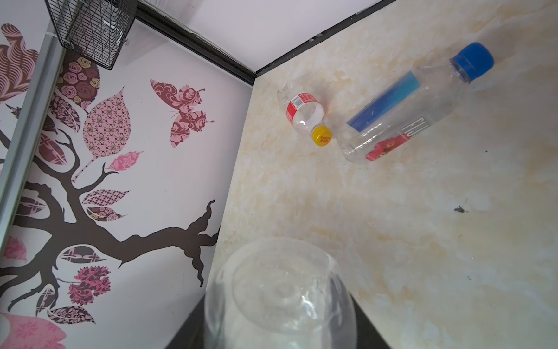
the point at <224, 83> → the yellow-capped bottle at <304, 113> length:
418 mm.
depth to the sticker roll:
Not in frame.
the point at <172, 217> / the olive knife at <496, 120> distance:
No olive knife in this image.
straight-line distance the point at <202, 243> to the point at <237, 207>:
194 mm.
